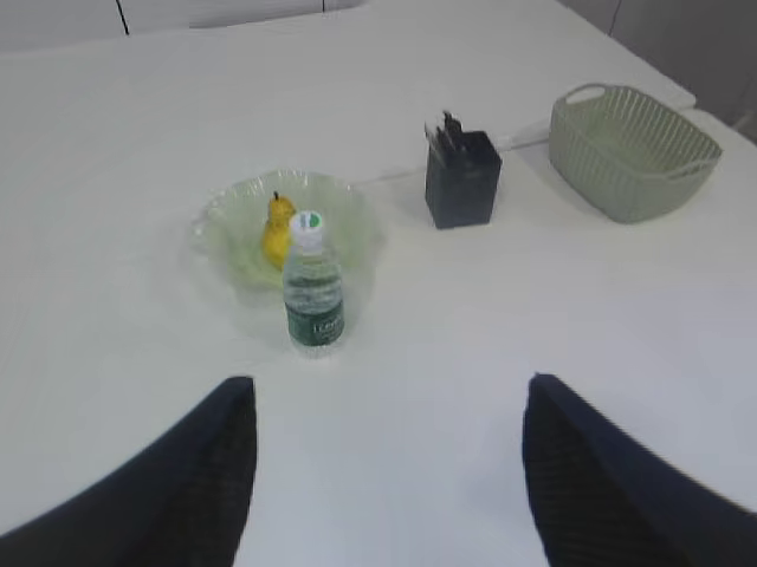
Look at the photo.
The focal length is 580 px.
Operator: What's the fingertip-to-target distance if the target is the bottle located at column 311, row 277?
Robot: 428 millimetres.
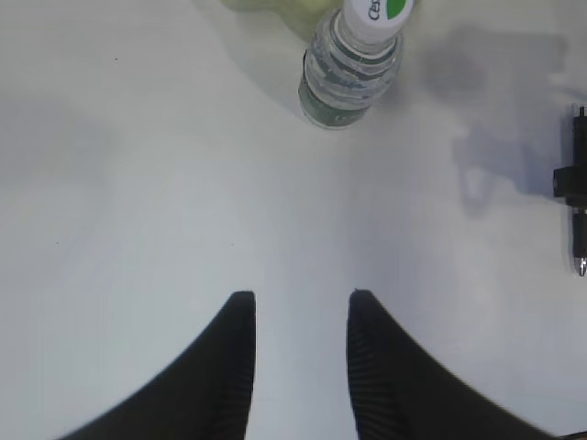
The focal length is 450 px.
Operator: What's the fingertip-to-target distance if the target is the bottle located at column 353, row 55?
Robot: 181 millimetres.
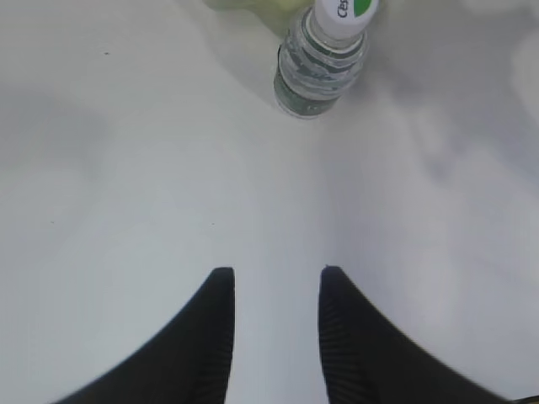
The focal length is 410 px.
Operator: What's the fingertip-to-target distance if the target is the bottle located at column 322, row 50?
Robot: 182 millimetres.
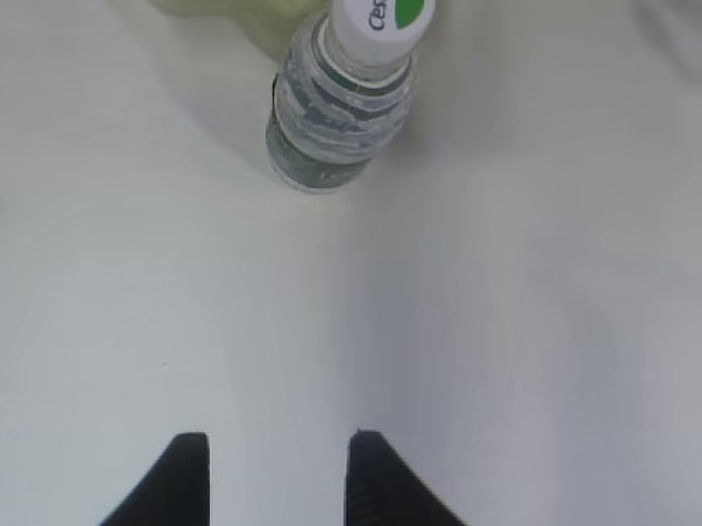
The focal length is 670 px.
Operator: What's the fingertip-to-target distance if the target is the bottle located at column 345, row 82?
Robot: 181 millimetres.
